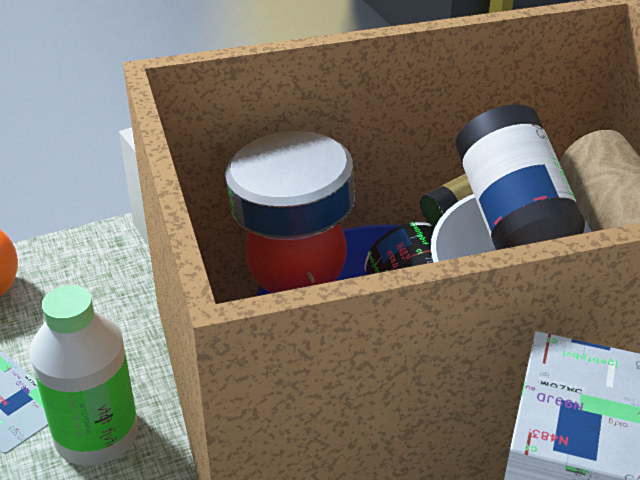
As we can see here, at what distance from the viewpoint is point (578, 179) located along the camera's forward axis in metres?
0.592

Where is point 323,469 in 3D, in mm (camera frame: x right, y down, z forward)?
(2, 128, 533)

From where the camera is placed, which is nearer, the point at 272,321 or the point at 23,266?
the point at 272,321

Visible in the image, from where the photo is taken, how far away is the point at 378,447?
53.5cm

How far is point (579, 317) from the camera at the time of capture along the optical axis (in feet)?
1.688

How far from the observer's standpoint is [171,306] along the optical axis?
0.581 meters

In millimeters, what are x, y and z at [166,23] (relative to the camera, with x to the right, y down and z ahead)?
(-424, -598, 2645)

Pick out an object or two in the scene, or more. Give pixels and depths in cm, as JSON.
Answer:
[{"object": "bottle", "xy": [517, 178], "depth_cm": 55.9}]

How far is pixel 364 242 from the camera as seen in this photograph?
74.7cm

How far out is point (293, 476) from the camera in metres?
0.529

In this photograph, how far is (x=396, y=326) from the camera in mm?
478

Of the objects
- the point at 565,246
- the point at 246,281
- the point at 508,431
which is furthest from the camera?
the point at 246,281

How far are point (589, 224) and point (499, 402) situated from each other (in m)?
0.138

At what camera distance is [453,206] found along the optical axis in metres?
0.629

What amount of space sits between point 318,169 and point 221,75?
0.309ft

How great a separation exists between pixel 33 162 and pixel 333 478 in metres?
1.733

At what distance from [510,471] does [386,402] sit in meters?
0.096

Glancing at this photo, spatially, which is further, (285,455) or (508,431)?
(508,431)
